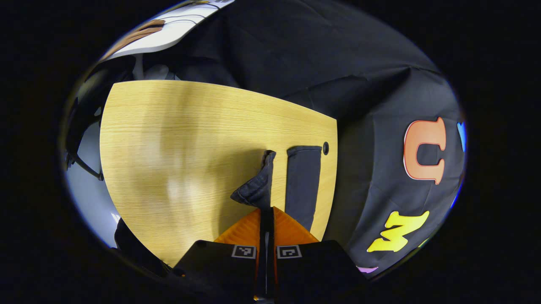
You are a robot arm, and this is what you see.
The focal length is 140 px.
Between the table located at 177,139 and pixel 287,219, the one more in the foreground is pixel 287,219.
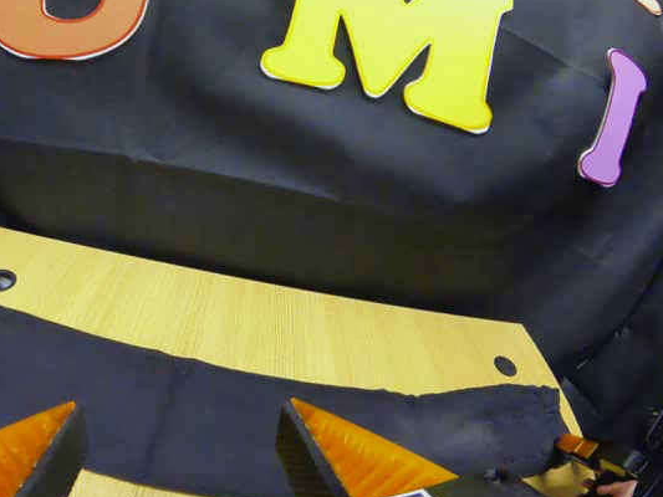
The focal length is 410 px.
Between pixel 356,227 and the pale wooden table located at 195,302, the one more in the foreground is the pale wooden table located at 195,302.
